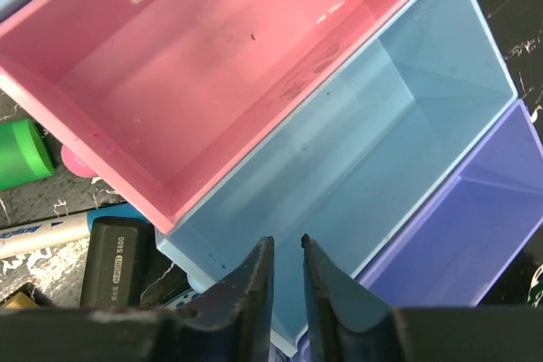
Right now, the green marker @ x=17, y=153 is 11.9 centimetres from the gripper tips.
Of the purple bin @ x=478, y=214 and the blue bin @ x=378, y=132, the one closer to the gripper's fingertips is the blue bin.
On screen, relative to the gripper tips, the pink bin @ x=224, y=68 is higher.
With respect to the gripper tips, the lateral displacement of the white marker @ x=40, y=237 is 11.4 centimetres left.
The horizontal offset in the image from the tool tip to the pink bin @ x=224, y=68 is 3.2 centimetres left.
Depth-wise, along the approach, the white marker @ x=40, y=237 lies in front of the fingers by 1.1 centimetres.
